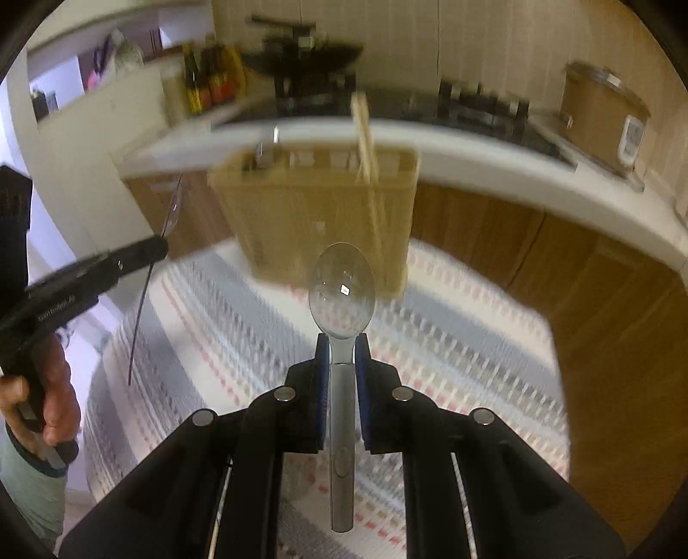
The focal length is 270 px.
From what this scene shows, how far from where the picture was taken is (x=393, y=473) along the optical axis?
0.573ft

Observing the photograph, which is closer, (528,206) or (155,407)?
(155,407)

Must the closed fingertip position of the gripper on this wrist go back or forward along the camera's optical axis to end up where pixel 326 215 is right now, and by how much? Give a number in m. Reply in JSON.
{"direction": "forward", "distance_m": 0.085}

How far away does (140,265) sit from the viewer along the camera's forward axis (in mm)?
151

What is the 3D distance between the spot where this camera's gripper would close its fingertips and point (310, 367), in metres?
0.04

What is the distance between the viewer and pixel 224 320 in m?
0.29

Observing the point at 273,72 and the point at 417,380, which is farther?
the point at 273,72

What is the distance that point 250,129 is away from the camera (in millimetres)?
411

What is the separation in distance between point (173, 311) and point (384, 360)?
0.915ft

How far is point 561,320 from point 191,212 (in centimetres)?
95.0

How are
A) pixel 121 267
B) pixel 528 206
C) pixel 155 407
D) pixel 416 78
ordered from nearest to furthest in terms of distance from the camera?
1. pixel 121 267
2. pixel 155 407
3. pixel 528 206
4. pixel 416 78

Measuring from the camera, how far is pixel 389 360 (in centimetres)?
24.3

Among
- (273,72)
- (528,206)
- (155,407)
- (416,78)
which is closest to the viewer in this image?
(155,407)

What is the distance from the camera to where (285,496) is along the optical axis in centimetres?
16.6

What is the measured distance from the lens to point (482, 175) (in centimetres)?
30.5

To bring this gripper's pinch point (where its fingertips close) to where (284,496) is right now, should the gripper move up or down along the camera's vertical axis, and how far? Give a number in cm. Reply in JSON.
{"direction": "down", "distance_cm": 15.0}

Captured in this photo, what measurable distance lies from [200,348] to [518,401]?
0.34 metres

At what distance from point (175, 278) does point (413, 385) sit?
35.1 cm

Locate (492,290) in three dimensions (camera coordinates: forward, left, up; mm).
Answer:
(279, -177, -12)

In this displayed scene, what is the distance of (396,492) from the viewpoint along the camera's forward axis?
16.3 centimetres

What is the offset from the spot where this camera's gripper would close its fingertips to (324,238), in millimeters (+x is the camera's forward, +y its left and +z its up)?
(108, 18, 74)

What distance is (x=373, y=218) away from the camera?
20.8 centimetres

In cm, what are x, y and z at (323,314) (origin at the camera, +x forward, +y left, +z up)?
(13.0, 1.0, -1.7)

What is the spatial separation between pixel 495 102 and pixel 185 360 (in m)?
0.72

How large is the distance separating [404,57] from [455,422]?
94.3 centimetres

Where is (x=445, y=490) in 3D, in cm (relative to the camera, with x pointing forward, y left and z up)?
(4.2, -2.3, -4.8)
